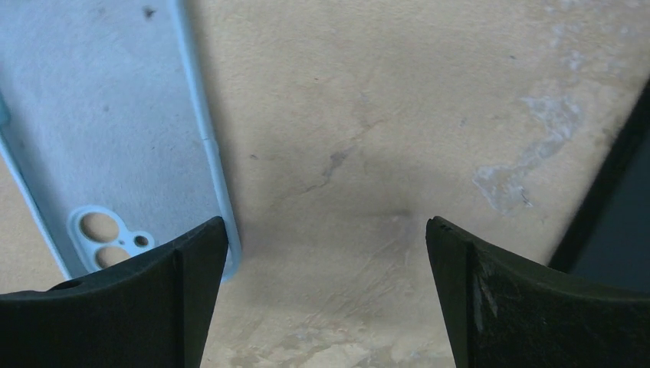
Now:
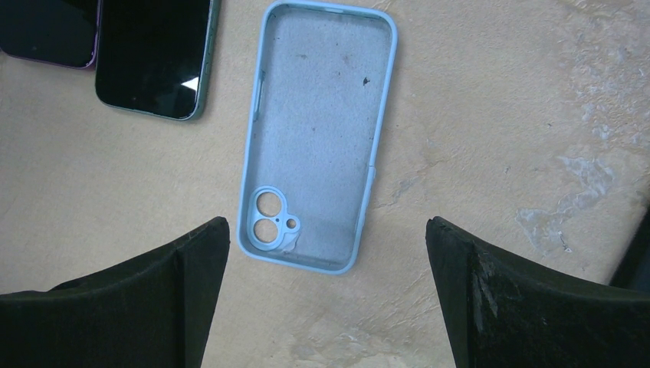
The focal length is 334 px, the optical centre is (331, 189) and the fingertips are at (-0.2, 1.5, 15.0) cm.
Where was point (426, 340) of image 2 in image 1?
[383, 322]
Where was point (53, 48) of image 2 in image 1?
out of view
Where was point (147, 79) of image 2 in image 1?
out of view
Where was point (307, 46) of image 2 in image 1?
out of view
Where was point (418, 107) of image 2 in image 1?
[342, 49]
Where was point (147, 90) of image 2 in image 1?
out of view
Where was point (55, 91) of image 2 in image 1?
out of view
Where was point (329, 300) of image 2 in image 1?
[266, 305]
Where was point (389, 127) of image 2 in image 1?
[304, 81]
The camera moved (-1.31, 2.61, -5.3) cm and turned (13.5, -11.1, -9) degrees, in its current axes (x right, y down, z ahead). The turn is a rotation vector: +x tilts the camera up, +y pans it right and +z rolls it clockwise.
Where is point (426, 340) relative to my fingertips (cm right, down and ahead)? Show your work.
In image 1: (383, 322)
Lens distortion: small
Without the rotation = (383, 322) rotated by (-13.5, 11.1, 9) degrees = (432, 448)
Disparity in y = 448 - 340 = 108 px
Pixels from centre = 448 - 189 = 259 px
Depth = (focal length × move down - pixels from centre × move ahead) / disparity = (334 × 2.61 - 259 × (-5.3)) / 108 = (871.74 - (-1372.7)) / 108 = 2244.44 / 108 = 20.8 cm
Right of the camera = (x - centre x) × depth / focal length = (426 - 331) × 20.8 / 334 = 5.9 cm
Down from the camera = (y - centre y) × depth / focal length = (340 - 189) × 20.8 / 334 = 9.4 cm
Offset = (right, down, depth) - fingertips = (5.9, 9.4, 20.8) - (-0.2, 1.5, 15.0) = (6.1, 7.9, 5.8) cm
If I closed now, would that point be between the fingertips? no
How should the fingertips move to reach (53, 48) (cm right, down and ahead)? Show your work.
In image 1: out of view, so can't triangulate
Depth ≈ 20.7 cm
Right of the camera ≈ -17.5 cm
Down from the camera ≈ -8.9 cm
Offset = (right, down, depth) - fingertips = (-17.5, -8.9, 20.7) - (-0.2, 1.5, 15.0) = (-17.3, -10.4, 5.7) cm
If I closed now, would that point be between the fingertips? no
